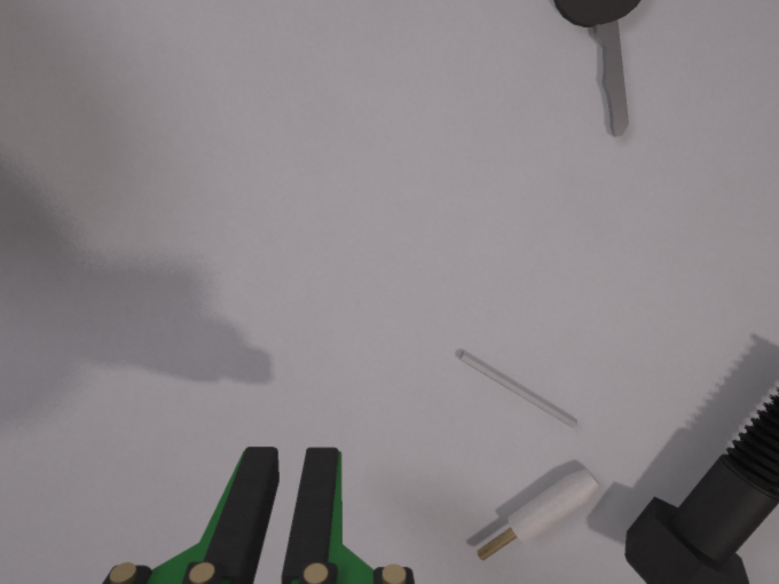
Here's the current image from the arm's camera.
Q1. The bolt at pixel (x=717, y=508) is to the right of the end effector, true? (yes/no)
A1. Yes

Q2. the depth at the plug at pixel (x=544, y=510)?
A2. Looks like 7.2in.

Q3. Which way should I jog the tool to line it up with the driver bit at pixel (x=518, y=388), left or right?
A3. My answer: right.

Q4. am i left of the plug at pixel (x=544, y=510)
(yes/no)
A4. Yes

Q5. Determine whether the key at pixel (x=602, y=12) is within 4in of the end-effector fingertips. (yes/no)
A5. No

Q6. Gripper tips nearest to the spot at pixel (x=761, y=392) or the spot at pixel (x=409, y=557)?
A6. Go with the spot at pixel (x=409, y=557).

